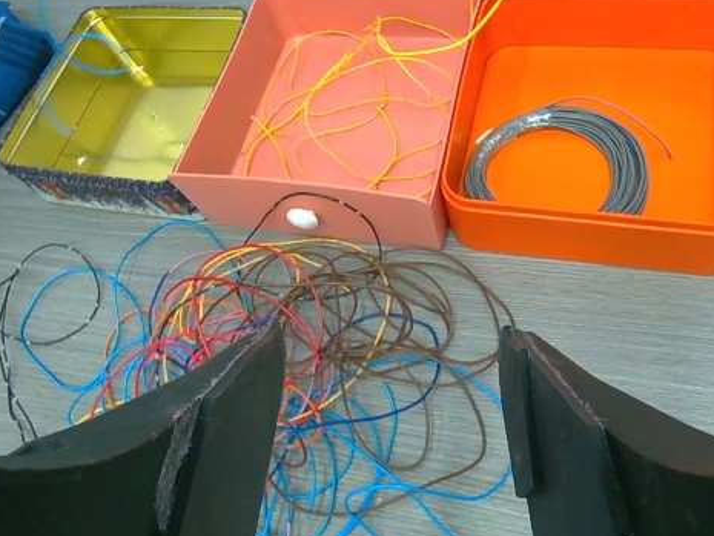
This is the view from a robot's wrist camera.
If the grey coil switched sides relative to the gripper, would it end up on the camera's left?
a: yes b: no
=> a
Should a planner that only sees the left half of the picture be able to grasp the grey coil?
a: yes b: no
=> b
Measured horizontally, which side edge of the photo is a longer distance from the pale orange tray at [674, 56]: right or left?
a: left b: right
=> a
